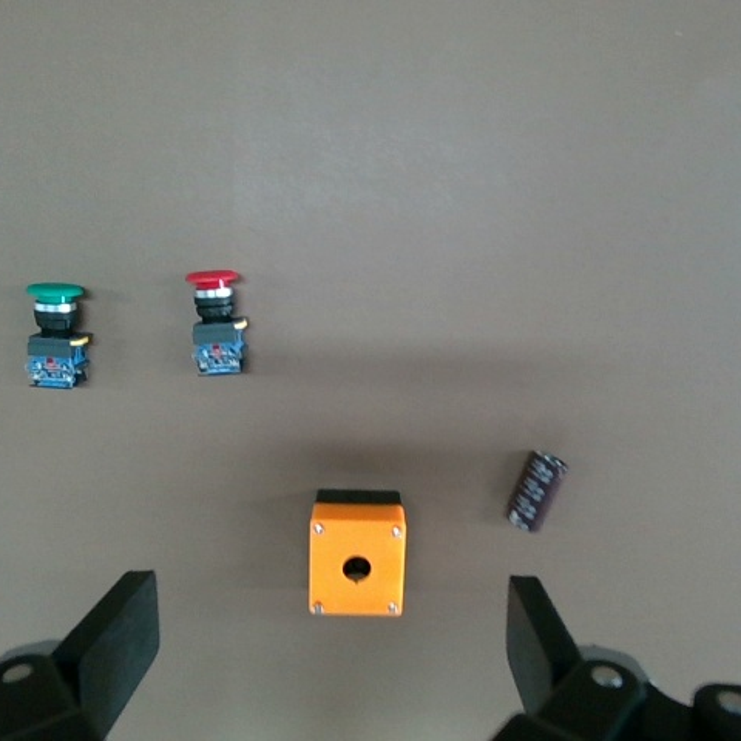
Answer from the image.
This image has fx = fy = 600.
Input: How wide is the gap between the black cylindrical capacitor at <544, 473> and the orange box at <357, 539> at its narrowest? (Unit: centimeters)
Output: 9.1 centimeters
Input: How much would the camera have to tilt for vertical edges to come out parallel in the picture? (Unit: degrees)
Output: 78°
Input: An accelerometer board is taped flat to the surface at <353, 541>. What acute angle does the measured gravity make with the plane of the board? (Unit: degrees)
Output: 86°
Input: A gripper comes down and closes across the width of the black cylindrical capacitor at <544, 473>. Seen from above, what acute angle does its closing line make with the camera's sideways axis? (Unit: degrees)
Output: 27°
